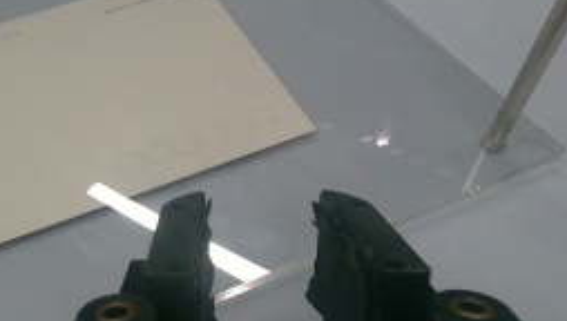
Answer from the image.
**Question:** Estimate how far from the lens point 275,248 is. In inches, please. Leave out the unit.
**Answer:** 5.9

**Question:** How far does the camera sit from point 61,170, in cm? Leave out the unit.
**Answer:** 16.8

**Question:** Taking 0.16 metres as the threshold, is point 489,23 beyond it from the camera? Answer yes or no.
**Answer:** yes

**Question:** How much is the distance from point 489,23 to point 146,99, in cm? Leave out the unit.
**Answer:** 15.2

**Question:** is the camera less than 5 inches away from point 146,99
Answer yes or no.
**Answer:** no

